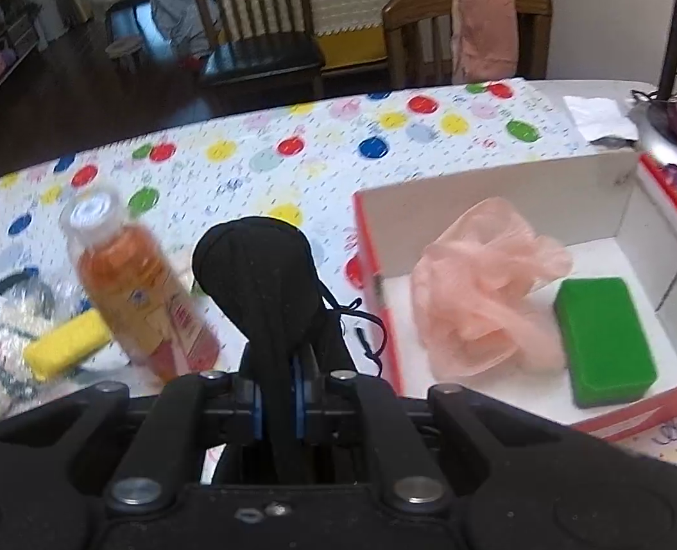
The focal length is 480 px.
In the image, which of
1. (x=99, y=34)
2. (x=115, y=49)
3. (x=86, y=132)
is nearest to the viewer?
(x=86, y=132)

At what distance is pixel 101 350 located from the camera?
1.329 ft

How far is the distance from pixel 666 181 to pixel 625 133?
23.4 centimetres

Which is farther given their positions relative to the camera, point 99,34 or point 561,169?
point 99,34

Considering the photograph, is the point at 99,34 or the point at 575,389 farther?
the point at 99,34

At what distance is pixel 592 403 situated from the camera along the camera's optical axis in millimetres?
317

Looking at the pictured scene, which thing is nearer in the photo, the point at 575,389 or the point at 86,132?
the point at 575,389

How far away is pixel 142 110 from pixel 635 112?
2.32m

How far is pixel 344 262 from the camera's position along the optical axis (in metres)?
0.45

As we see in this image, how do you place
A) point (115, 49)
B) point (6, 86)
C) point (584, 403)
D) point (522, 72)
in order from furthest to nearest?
point (6, 86) → point (115, 49) → point (522, 72) → point (584, 403)

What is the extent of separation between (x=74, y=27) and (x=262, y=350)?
4.88 m

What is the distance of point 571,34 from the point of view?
2.935 feet

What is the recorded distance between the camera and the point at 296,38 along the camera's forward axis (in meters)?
1.58

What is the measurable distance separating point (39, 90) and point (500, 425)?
3.66 m

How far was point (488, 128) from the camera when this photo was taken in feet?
1.86

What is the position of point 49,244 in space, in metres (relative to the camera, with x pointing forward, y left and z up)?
(0.516, 0.357, 0.034)

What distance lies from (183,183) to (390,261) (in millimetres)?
294

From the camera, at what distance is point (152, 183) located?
56.9 cm

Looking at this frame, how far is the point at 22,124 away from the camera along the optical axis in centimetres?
241.1

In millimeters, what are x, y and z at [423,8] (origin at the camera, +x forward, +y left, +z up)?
(923, -202, 575)

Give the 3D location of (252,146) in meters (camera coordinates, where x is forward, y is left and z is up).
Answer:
(0.595, 0.110, 0.166)

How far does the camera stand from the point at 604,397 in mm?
310

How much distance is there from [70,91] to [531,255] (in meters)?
3.18
